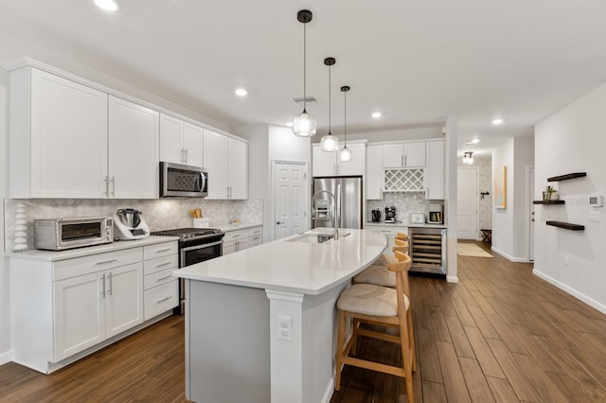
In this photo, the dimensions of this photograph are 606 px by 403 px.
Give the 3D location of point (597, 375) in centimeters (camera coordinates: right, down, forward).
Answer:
(220, 130, 217)

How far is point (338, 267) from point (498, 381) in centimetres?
151

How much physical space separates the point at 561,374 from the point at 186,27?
12.8 ft

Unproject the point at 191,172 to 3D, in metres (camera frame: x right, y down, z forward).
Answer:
(-1.45, -0.38, 3.79)

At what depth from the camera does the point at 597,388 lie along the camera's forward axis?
6.60ft

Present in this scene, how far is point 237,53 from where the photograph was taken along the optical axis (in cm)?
272

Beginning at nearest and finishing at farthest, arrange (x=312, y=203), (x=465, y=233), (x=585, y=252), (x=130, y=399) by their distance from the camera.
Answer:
(x=130, y=399) → (x=585, y=252) → (x=312, y=203) → (x=465, y=233)

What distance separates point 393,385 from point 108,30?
3.46m

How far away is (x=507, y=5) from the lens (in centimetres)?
202

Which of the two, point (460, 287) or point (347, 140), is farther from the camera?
point (347, 140)

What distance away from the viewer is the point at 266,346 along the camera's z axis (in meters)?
1.59

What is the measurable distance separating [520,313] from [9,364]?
4918 mm

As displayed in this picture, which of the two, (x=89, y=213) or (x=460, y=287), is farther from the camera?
(x=460, y=287)

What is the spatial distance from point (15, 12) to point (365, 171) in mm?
4663

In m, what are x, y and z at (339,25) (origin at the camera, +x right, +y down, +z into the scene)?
(0.28, -1.37, 2.25)

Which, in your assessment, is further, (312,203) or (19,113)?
(312,203)

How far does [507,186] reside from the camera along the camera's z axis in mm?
6441

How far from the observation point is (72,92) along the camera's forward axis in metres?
2.46

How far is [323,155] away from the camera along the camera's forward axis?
5570 mm

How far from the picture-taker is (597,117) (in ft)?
11.4

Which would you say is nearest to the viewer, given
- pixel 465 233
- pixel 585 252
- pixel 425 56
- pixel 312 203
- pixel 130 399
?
pixel 130 399

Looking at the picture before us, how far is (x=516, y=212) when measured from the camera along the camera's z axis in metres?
6.12

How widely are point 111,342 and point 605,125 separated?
5686mm
